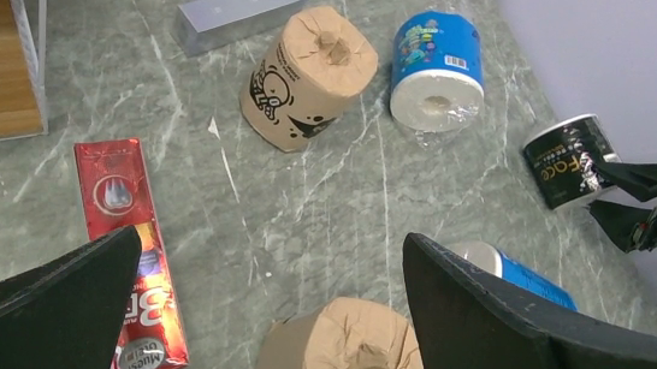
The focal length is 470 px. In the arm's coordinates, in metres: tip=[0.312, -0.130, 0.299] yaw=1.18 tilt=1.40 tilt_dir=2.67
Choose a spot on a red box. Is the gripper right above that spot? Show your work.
Red box: pixel (151, 351)
Where the gripper would land: (143, 353)
Gap right in the image ≈ 0.006 m
Gap up in the image ≈ 0.001 m
Image right, in the arm's axes = (cos(yaw), sin(yaw)) = (cos(1.18), sin(1.18)) = (0.381, 0.925)
Image up, in the arm's axes = (-sin(yaw), cos(yaw)) = (-0.925, 0.381)
Move = gap right * image right + gap up * image up = 0.006 * (0.381, 0.925) + 0.001 * (-0.925, 0.381) = (0.001, 0.006) m
Target = tip + move = (0.312, -0.130) + (0.001, 0.006) = (0.313, -0.124) m
Distance to move = sqrt(0.001^2 + 0.006^2) = 0.006 m
Lined up (within 0.02 m)? 0.006 < 0.02, so yes
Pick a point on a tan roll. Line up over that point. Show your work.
Tan roll: pixel (319, 63)
Where the gripper would land: (143, 353)
Gap right in the image ≈ 0.107 m
Gap up in the image ≈ 0.250 m
Image right, in the arm's axes = (cos(yaw), sin(yaw)) = (cos(1.18), sin(1.18)) = (0.381, 0.925)
Image up, in the arm's axes = (-sin(yaw), cos(yaw)) = (-0.925, 0.381)
Move = gap right * image right + gap up * image up = 0.107 * (0.381, 0.925) + 0.250 * (-0.925, 0.381) = (-0.190, 0.194) m
Target = tip + move = (0.312, -0.130) + (-0.190, 0.194) = (0.122, 0.064) m
Distance to move = sqrt((-0.190)^2 + 0.194^2) = 0.272 m
Lined up already (within 0.02 m)? 0.272 >= 0.02, so no
